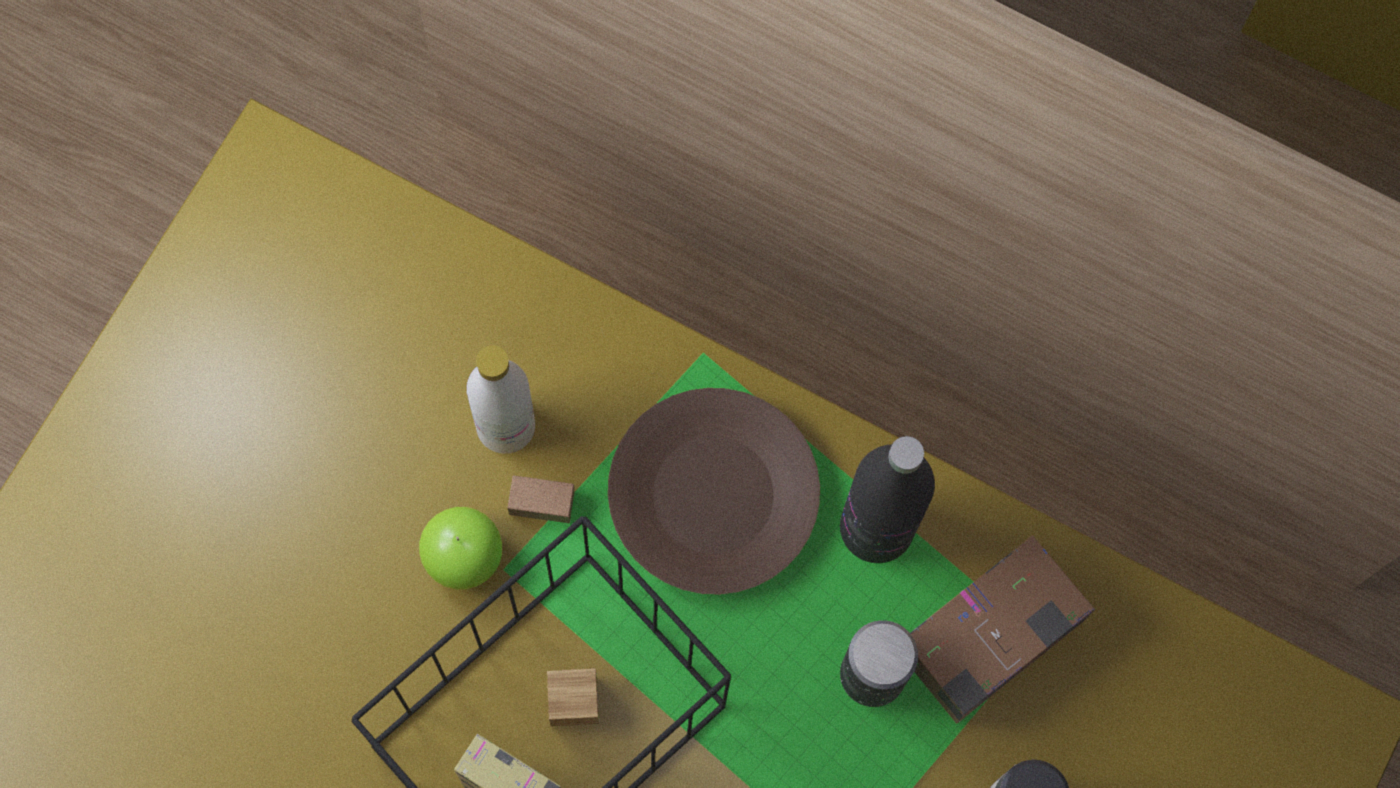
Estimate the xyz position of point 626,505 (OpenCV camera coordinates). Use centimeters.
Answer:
(-7.4, 11.2, 251.0)

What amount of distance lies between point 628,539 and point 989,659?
0.38 metres

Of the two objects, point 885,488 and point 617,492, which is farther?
point 617,492

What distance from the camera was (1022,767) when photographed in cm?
234.3

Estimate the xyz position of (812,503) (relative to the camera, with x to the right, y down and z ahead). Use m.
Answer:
(0.113, 0.110, 2.509)

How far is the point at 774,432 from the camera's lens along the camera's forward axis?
253.5 centimetres

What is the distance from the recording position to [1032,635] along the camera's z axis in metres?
2.43

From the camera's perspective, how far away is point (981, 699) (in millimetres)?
2415

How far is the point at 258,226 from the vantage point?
8.535 feet

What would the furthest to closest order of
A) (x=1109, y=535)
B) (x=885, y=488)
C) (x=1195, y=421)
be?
(x=1109, y=535) > (x=1195, y=421) > (x=885, y=488)

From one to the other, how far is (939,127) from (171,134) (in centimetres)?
125.7

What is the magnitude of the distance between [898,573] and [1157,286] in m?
0.45

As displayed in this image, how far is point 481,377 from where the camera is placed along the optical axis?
7.701 ft

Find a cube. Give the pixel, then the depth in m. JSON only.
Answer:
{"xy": [572, 697], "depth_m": 2.425}

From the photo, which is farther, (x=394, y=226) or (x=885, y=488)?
(x=394, y=226)

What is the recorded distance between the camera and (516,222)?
3.38 metres

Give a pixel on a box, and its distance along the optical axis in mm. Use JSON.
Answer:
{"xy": [541, 499], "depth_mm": 2494}

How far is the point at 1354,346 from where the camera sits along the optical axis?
8.439 feet

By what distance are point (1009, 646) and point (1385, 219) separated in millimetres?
540
